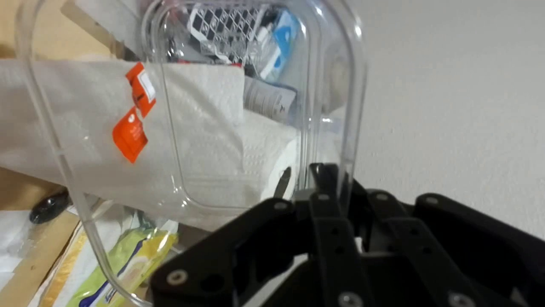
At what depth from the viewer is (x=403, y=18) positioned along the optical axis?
30.16 inches

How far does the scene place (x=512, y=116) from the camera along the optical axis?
2.061 feet

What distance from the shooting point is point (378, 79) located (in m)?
0.77

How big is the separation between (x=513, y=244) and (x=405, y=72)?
0.72m

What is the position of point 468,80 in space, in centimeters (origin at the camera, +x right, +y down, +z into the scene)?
(42.1, -16.0, 67.7)

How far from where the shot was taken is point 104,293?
0.56 meters

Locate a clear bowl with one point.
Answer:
[172,132]

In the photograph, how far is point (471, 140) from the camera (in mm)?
653

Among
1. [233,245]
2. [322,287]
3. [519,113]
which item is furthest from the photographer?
[519,113]

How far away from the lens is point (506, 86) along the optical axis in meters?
0.64

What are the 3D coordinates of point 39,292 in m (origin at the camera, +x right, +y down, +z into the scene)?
(-0.332, 0.195, 0.441)

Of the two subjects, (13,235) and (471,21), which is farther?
(471,21)

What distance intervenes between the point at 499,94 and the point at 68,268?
2.777 ft

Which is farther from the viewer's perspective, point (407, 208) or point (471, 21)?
point (471, 21)

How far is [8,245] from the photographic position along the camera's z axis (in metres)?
0.38

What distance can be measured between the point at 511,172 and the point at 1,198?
0.81 metres

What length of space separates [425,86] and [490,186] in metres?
0.25

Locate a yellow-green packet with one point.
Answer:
(138, 258)

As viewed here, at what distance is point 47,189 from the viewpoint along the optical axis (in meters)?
0.39
